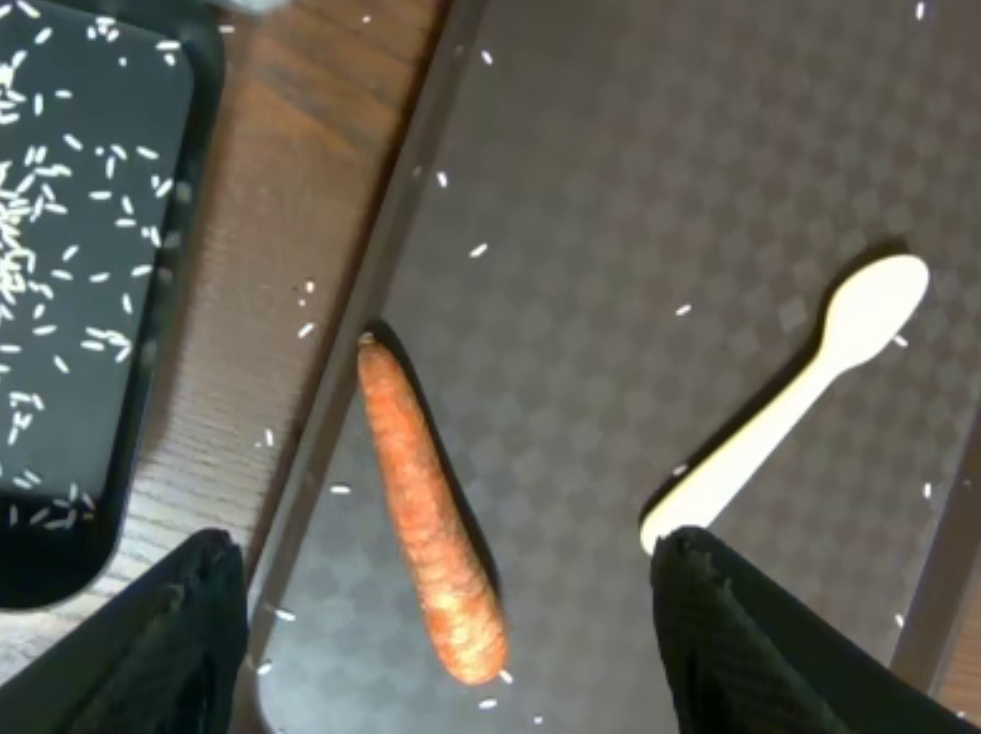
Homework: given the wrist camera view, must the robot's hand move up or down to point directly at the orange carrot at pixel (462,609)?
=> Down
how far is the orange carrot at pixel (462,609) in front of gripper along the direction its pointing
Roughly is fine. Write numbers in words.
=> Thirteen centimetres
Estimate the straight-line distance from the gripper tips to the pale yellow spoon at pixel (871,308). Roughly is fine. Write numbers in words.
=> Thirty centimetres
